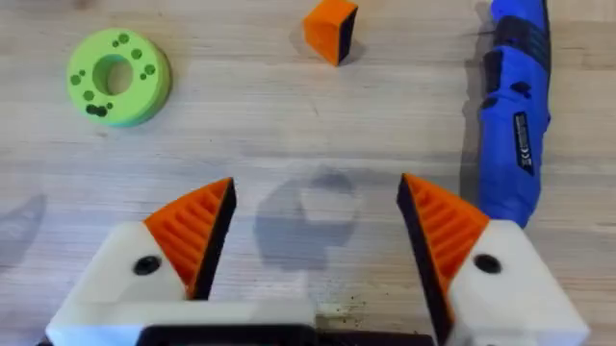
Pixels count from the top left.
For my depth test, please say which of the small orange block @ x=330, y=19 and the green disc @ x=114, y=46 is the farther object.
The green disc
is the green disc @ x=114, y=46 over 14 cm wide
No
